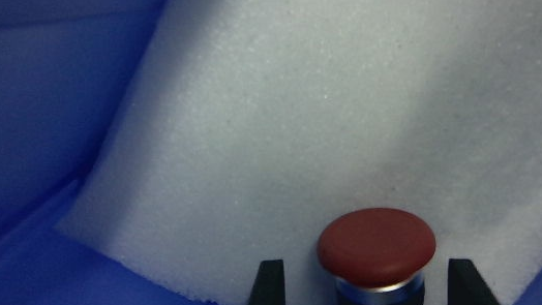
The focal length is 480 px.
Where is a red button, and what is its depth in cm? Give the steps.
Pixel: (373, 247)
Opposite edges: (318, 248), (434, 248)
Size in pixels = 434 - 318 = 116 px
Actual size ≈ 3.7 cm
Depth = focal length · actual size / size in pixels = 480 · 3.7 / 116 = 15.3 cm
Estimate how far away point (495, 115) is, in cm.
16.8
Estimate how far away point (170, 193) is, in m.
0.17
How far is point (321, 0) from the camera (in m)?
0.16
